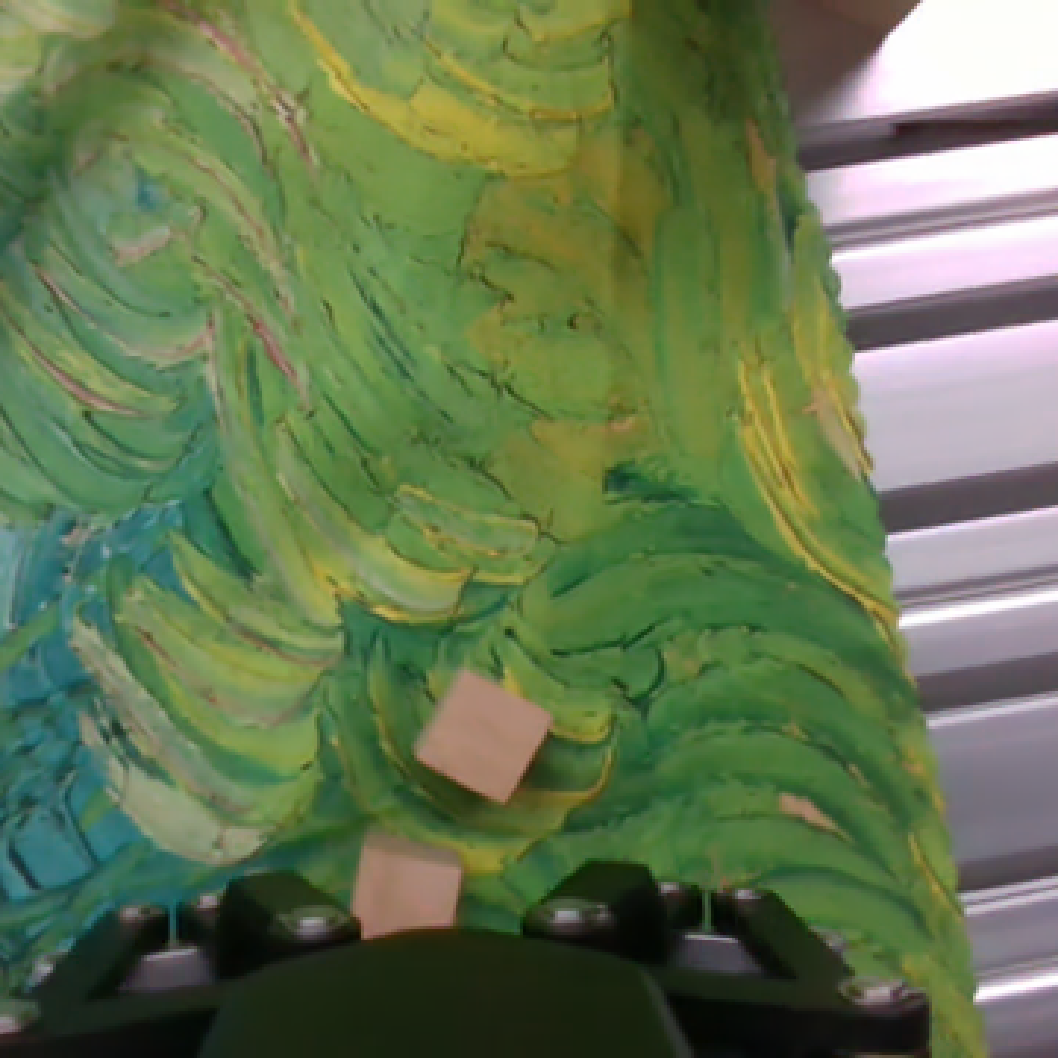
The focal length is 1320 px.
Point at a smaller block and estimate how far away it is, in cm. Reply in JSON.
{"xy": [407, 891], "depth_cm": 25.6}
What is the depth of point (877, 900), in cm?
28.1
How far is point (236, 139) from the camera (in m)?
0.280
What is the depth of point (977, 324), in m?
0.290
